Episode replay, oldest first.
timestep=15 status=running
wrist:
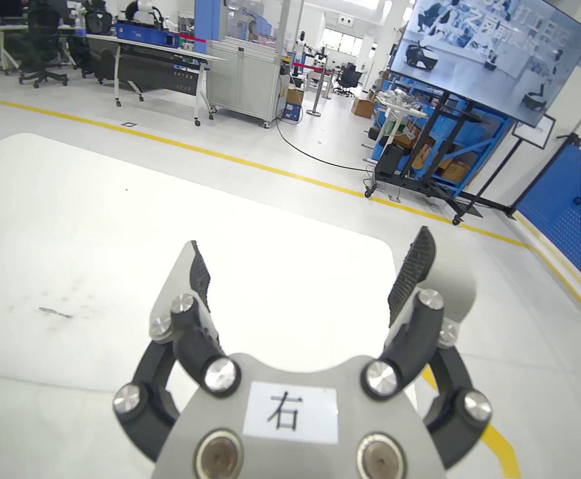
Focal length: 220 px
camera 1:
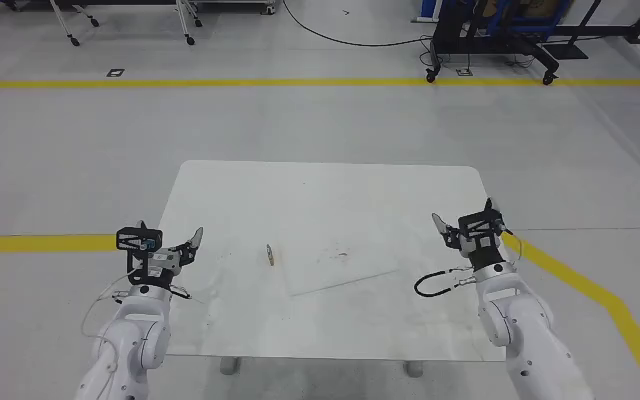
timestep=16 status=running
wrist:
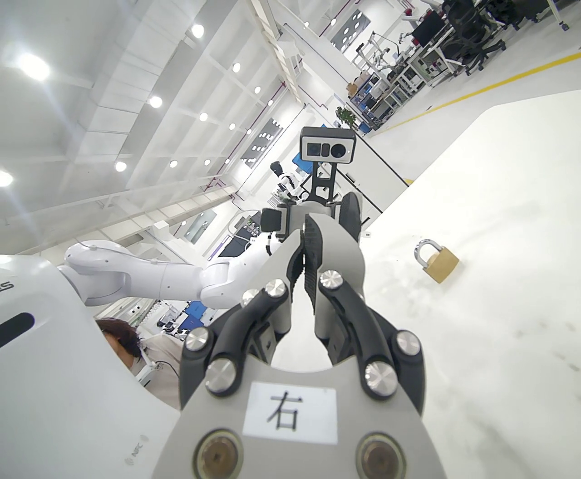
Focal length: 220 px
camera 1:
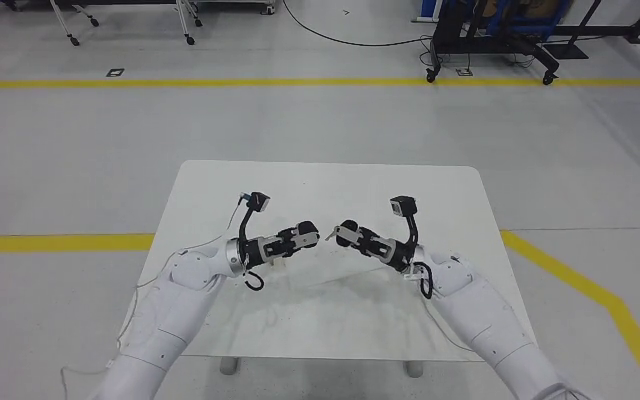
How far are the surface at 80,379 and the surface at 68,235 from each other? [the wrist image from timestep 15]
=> about 0.8 ft
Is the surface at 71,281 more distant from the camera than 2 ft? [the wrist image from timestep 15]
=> no
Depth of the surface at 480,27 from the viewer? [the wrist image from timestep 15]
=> about 4.7 ft
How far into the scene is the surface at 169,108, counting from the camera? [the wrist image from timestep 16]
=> about 11.6 ft
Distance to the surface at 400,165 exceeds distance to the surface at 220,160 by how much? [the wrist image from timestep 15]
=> about 1.3 ft
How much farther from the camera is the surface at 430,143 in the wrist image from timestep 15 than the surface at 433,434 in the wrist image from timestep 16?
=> 7.3 ft
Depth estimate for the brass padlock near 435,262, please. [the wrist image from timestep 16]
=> about 1.0 ft
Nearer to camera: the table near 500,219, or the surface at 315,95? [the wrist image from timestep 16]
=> the table near 500,219
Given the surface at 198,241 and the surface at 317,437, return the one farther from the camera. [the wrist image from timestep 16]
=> the surface at 198,241
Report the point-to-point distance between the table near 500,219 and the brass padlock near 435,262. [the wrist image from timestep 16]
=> about 0.3 ft
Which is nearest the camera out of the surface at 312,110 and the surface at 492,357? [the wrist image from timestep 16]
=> the surface at 492,357
